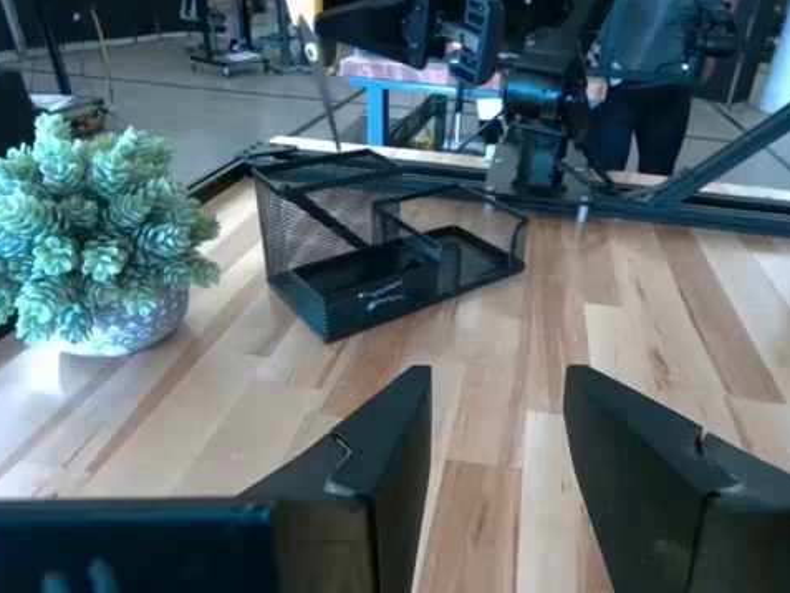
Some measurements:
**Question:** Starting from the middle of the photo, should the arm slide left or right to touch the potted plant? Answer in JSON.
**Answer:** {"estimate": "left"}

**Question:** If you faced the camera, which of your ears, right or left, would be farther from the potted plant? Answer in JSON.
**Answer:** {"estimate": "left"}

